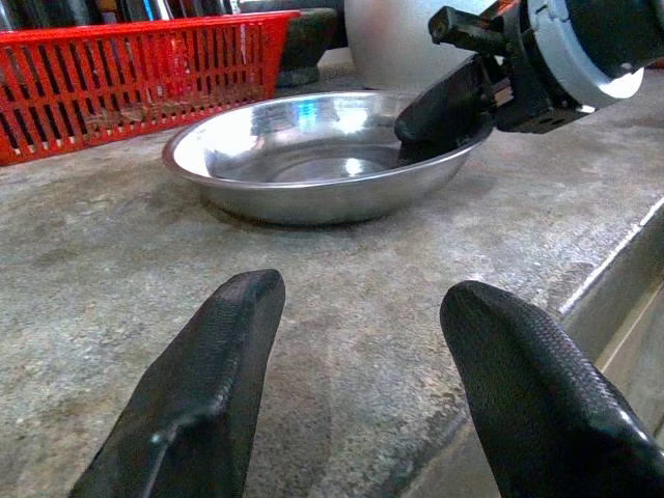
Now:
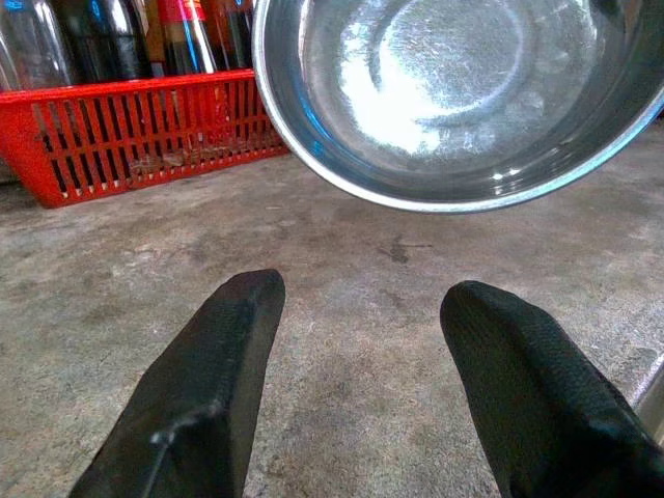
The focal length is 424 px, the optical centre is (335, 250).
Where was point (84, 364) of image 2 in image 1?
[32, 301]
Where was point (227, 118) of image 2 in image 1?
[187, 71]
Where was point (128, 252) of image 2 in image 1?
[83, 202]
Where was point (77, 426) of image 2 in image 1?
[22, 354]
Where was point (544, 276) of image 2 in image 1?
[496, 207]
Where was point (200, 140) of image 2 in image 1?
[160, 94]
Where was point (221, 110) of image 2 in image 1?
[180, 61]
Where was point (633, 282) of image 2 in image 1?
[580, 209]
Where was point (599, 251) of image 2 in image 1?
[551, 184]
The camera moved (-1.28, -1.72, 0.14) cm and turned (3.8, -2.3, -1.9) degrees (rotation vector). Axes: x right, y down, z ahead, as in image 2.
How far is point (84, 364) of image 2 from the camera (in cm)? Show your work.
Match in image 1: (32, 301)
Lens distortion: small
With the camera's turn undone = (32, 301) rotated by (-3.8, 2.3, 1.9) degrees = (52, 318)
Disparity in y = 318 - 364 = -46 px
Pixels from centre = 318 - 250 = 68 px
Depth = (focal length * move down - pixels from centre * move ahead) / disparity = (424 * (-1.72) - 68 * 0.14) / (-46) = (-729.28 - 9.52) / (-46) = -738.8 / (-46) = 16.1 cm
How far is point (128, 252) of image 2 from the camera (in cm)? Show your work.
Match in image 1: (83, 202)
Lens distortion: small
With the camera's turn undone = (83, 202) rotated by (-3.8, 2.3, 1.9) degrees = (108, 223)
Disparity in y = 223 - 252 = -29 px
Pixels from centre = 223 - 250 = -27 px
Depth = (focal length * move down - pixels from centre * move ahead) / disparity = (424 * (-1.72) - (-27) * 0.14) / (-29) = (-729.28 - (-3.78)) / (-29) = -725.5 / (-29) = 25.0 cm
